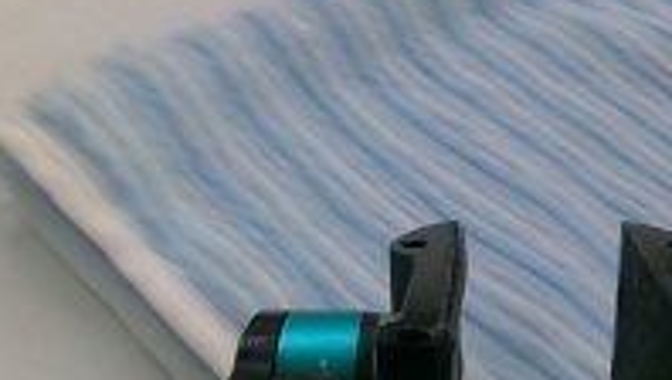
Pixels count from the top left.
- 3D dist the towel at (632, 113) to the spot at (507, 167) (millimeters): 52
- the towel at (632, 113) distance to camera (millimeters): 219
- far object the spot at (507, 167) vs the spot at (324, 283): spot at (507, 167)
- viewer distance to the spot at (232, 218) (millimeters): 177
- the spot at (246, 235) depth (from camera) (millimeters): 175
